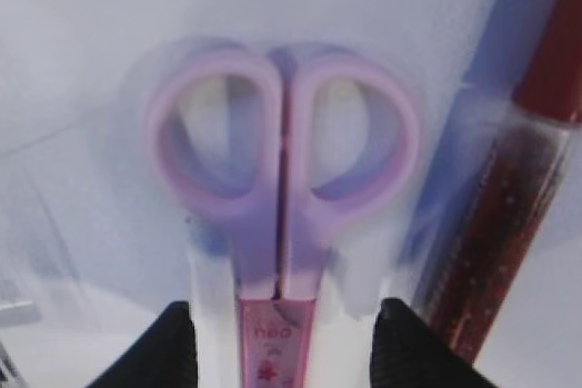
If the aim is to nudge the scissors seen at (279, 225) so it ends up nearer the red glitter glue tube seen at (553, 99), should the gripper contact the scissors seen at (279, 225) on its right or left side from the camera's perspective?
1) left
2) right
1) left
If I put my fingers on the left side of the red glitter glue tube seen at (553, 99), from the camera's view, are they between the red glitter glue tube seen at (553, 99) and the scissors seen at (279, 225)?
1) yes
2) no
1) yes
